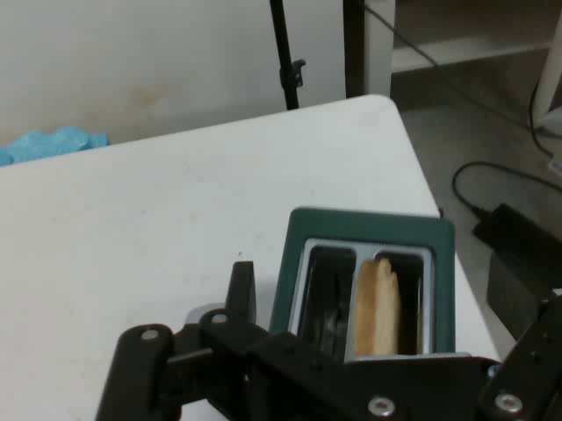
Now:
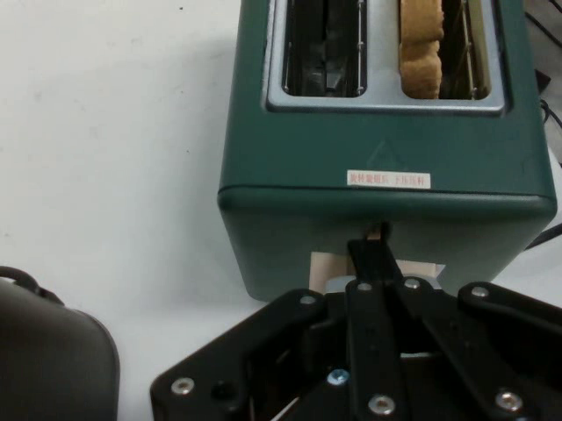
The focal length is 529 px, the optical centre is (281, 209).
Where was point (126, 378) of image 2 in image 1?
out of view
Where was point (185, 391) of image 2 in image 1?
out of view
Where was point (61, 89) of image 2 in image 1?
[148, 311]
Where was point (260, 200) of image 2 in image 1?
out of view
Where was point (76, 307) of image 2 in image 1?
out of view
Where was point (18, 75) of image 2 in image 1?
[118, 298]
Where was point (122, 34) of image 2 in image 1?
[196, 269]
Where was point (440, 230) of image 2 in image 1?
out of view
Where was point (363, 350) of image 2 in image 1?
on the gripper
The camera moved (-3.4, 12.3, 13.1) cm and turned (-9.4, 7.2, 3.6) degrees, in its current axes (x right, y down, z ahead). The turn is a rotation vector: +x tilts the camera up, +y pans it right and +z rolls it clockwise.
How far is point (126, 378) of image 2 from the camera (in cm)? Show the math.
Same point in image 1: out of view, so can't triangulate
Estimated depth: about 33.7 cm
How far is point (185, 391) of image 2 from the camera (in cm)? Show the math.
Same point in image 1: out of view, so can't triangulate
Estimated depth: about 10.9 cm
